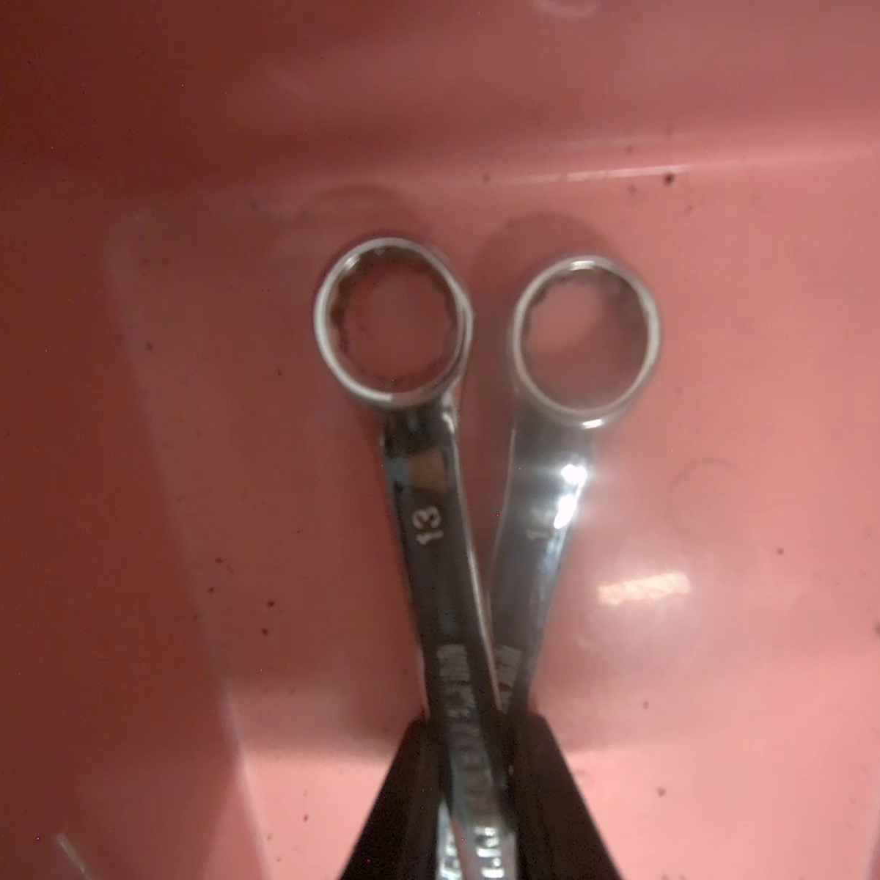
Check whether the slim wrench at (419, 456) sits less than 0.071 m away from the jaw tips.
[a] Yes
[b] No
a
